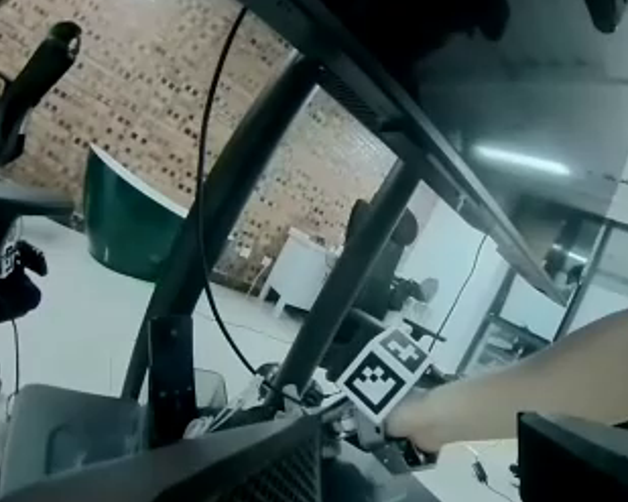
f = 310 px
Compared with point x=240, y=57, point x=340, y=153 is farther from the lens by seventy-three centimetres.
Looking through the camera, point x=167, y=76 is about two hundred forty-two centimetres away.
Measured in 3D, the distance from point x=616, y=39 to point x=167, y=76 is two hundred ninety centimetres.
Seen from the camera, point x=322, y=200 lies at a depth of three hundred forty-two centimetres.
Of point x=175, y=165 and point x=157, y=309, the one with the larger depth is point x=175, y=165.
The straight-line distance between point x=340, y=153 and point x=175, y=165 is one hundred sixty-three centimetres.
